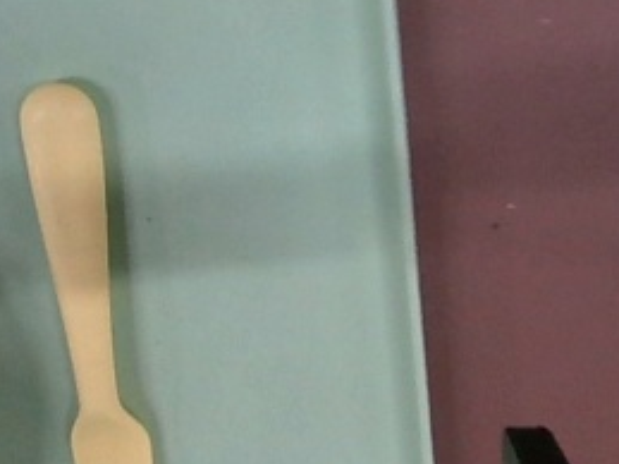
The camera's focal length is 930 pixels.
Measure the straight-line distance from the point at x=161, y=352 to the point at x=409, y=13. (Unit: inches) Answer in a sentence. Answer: The distance of the point at x=161, y=352 from the point at x=409, y=13 is about 5.1 inches.
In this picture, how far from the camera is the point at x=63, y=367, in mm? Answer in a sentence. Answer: The camera sees the point at x=63, y=367 at a depth of 295 millimetres.
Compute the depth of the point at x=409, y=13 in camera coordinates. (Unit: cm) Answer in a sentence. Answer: In camera coordinates, the point at x=409, y=13 has a depth of 24.7 centimetres.
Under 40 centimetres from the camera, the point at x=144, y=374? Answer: yep
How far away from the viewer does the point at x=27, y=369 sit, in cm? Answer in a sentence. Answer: The point at x=27, y=369 has a depth from the camera of 29.5 centimetres.
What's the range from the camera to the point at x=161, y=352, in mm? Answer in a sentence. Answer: The point at x=161, y=352 is at a depth of 291 millimetres.
